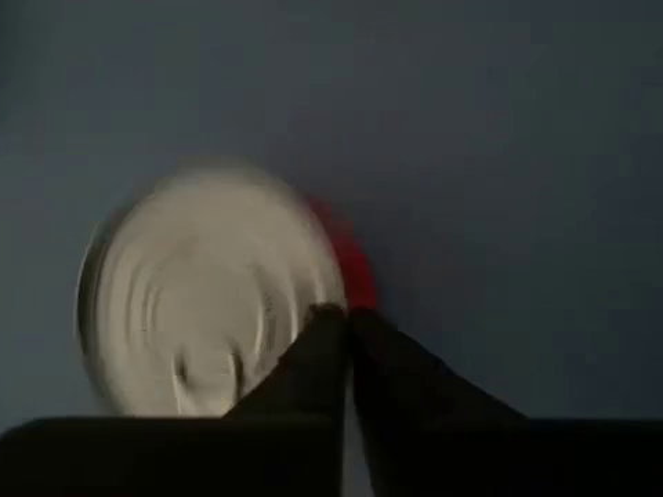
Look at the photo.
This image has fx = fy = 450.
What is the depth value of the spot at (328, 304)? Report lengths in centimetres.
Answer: 10.5 cm
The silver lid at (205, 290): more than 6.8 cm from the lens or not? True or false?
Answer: True
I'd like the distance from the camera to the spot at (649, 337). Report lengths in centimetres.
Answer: 10.5 cm
